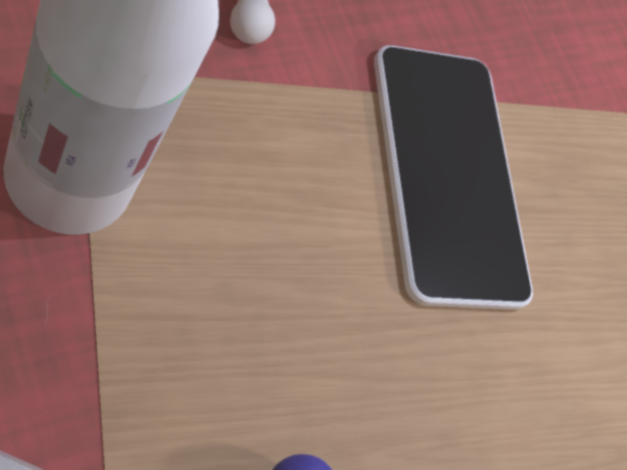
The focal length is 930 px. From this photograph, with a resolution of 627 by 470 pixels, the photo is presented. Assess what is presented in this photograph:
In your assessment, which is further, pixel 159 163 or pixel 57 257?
pixel 159 163

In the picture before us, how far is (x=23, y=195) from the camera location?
1.324 ft

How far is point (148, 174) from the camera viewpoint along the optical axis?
0.449 meters

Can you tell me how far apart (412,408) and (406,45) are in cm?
21.8

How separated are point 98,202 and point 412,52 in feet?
0.738

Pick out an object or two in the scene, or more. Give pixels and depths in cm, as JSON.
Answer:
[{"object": "phone", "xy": [451, 181], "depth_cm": 51.0}]

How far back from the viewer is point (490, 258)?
499 mm

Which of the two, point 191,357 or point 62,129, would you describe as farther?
point 191,357

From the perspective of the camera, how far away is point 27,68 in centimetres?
34.4

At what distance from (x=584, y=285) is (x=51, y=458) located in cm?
30.7

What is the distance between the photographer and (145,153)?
1.214 ft

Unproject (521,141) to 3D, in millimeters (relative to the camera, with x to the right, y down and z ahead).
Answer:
(123, -55, 554)

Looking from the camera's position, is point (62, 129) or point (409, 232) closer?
point (62, 129)

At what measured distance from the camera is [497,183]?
52.2cm

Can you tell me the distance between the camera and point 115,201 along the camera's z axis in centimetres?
40.3

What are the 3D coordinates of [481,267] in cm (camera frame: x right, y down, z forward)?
(8.9, 1.7, 49.5)

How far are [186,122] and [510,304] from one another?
194 millimetres

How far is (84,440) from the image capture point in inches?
15.33
